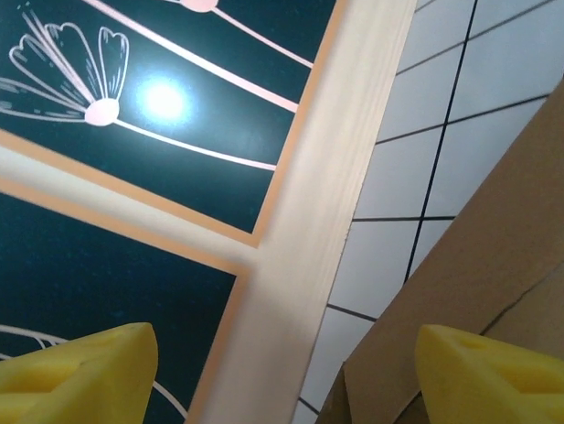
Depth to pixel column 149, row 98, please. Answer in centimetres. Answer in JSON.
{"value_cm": 31.9}
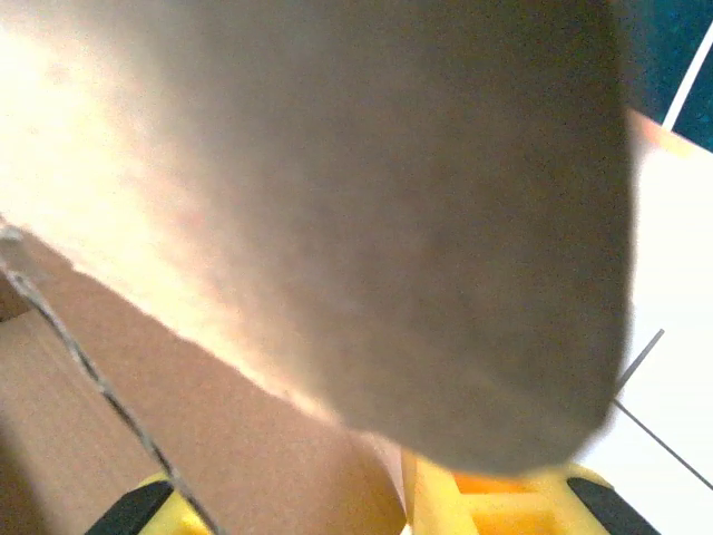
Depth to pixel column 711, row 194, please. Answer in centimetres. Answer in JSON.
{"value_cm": 27.2}
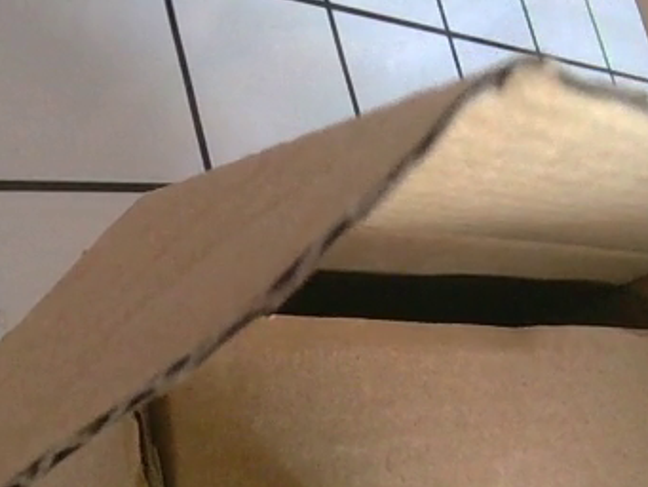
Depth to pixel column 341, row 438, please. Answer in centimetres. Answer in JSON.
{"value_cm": 9.3}
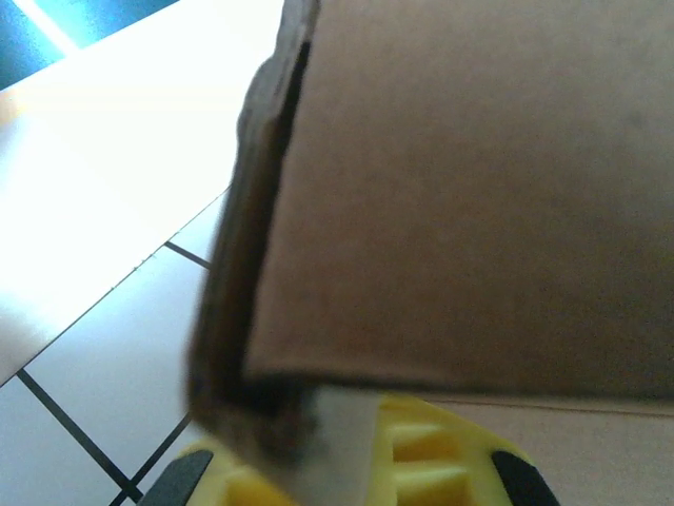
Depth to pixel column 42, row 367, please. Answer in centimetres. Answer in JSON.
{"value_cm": 21.1}
